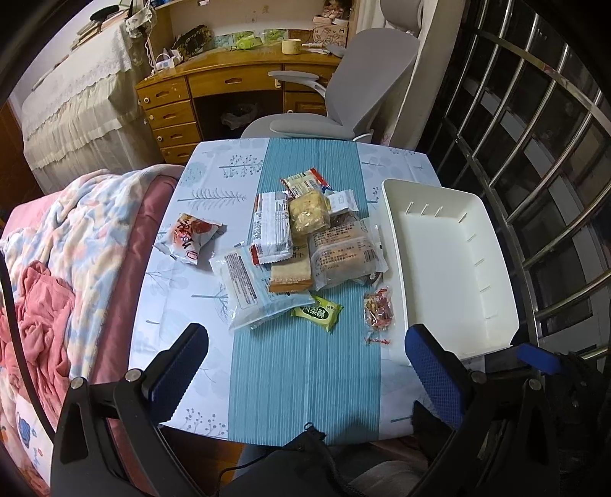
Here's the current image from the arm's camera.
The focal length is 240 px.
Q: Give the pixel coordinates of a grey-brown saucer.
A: I'd need a view that shows the grey-brown saucer, and this one doesn't.
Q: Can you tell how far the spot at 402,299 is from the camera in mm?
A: The camera is 295 mm from the spot at 402,299.
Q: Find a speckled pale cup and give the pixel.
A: I can't see the speckled pale cup here.
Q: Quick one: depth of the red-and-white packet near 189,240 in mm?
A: It's roughly 366 mm from the lens.
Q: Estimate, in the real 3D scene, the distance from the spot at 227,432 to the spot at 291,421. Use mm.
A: That's roughly 103 mm.
